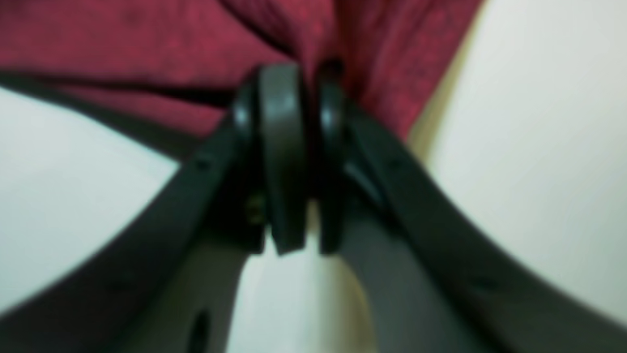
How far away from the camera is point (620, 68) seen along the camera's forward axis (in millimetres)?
171

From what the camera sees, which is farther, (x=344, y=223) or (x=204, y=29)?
(x=204, y=29)

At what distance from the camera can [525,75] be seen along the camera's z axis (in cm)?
16.5

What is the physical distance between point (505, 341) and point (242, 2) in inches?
4.57

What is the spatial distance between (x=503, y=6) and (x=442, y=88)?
41 millimetres

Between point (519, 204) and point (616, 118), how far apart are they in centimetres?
5.3

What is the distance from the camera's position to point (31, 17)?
5.03 inches

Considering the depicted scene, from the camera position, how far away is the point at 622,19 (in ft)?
0.564

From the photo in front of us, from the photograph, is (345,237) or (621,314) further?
(621,314)

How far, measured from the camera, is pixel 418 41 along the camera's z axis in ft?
0.483

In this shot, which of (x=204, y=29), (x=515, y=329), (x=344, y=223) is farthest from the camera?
(x=204, y=29)

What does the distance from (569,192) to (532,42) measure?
2.26 inches

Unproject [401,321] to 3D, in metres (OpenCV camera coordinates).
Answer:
(0.014, 0.023, 0.074)

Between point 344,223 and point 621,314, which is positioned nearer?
point 344,223

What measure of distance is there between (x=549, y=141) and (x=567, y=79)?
25 millimetres

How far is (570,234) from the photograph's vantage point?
0.167 m

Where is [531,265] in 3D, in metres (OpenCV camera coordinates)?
(0.077, 0.031, 0.163)

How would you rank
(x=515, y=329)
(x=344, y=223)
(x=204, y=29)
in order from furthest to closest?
(x=204, y=29)
(x=344, y=223)
(x=515, y=329)

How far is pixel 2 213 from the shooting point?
0.447 ft

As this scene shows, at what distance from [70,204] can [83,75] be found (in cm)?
4.1

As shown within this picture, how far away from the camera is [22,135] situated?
137 mm

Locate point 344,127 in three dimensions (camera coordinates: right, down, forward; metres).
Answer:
(0.007, -0.011, 0.096)

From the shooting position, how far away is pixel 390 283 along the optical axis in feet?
0.250
